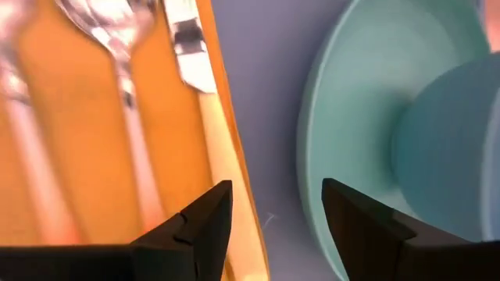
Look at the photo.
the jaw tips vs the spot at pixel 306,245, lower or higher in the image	higher
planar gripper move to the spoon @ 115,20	77 mm left and 70 mm up
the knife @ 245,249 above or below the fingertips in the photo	below
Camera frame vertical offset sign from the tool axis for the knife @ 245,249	down
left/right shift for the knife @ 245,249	14 mm left
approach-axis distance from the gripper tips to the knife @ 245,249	20 mm
